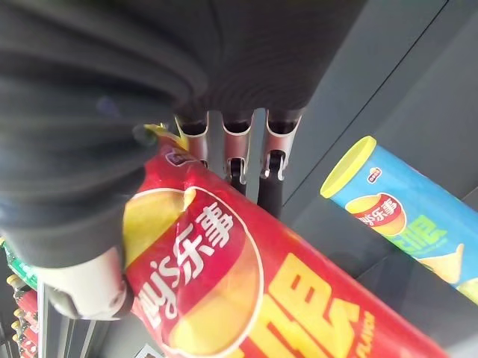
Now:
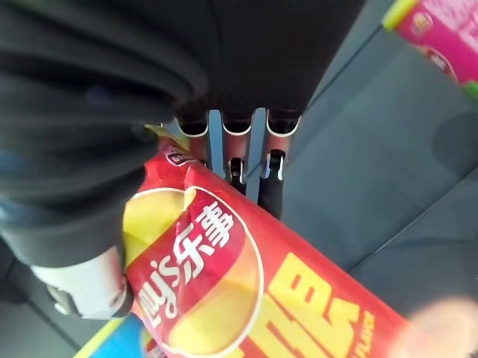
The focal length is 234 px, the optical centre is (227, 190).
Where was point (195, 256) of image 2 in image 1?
moved
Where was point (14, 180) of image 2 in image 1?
on the gripper
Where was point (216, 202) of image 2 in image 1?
moved
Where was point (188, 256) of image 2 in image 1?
moved
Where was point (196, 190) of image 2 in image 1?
moved
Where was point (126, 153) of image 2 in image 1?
on the gripper
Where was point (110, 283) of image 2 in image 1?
on the gripper
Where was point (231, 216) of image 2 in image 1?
moved
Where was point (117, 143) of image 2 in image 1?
on the gripper
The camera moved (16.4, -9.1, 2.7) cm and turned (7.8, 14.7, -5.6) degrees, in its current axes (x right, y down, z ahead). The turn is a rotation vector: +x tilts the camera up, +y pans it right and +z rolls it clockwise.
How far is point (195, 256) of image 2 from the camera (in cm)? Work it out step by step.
Same point in image 1: it moved, so can't triangulate
Depth by eye ≈ 8.6 cm
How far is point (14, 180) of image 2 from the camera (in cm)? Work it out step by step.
Same point in image 1: it moves with the camera, so can't triangulate
Depth by eye ≈ 5.1 cm
